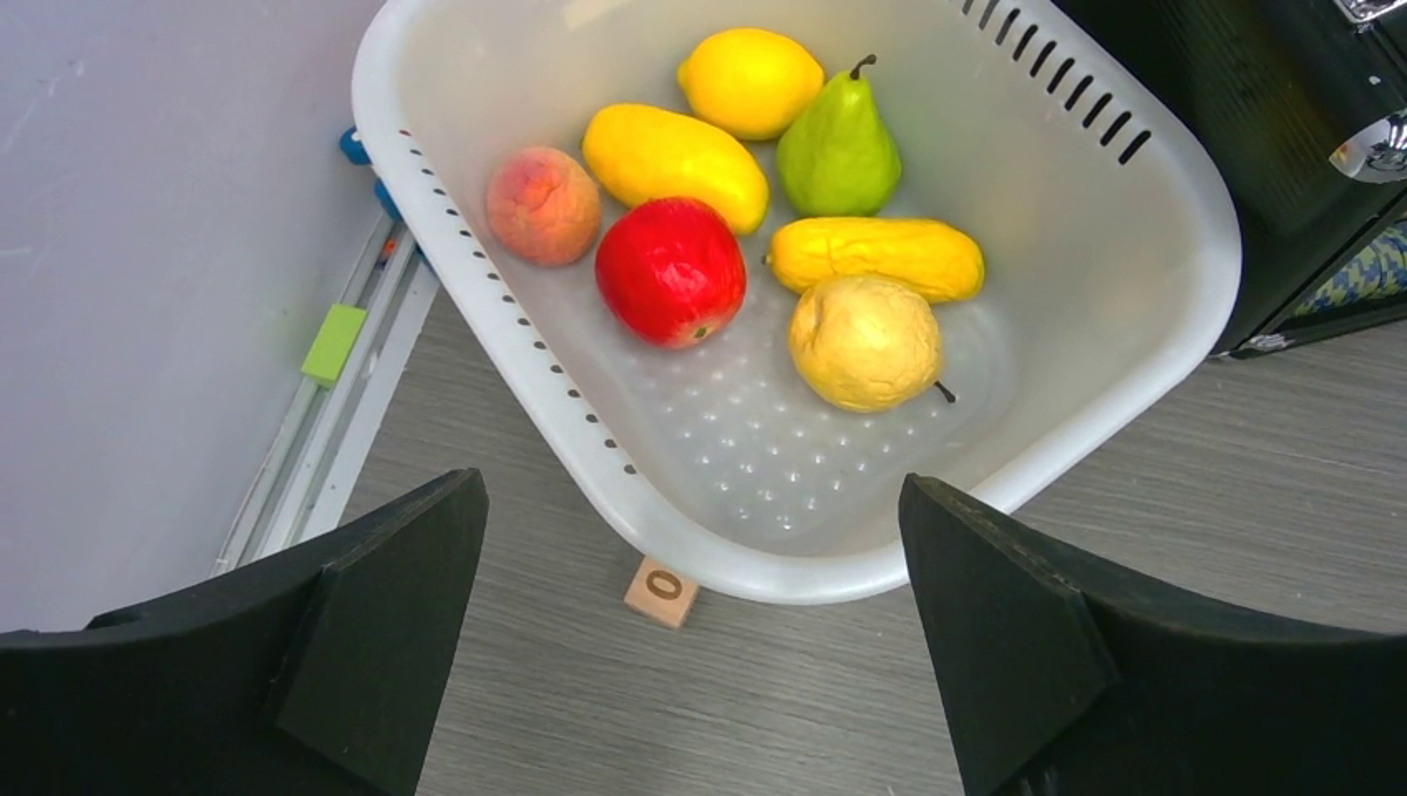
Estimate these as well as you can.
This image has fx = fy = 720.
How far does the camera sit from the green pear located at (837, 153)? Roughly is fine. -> 16 inches.
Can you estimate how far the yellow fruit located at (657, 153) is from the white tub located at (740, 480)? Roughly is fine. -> 7 inches.
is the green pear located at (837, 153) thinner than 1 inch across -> No.
